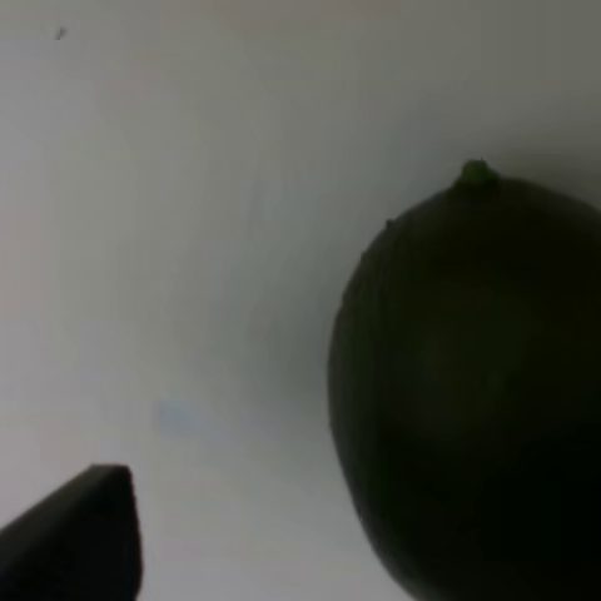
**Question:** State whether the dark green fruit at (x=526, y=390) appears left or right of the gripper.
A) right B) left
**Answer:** A

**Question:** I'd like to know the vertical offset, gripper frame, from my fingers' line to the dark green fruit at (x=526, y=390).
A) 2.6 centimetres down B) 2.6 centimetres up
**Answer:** B

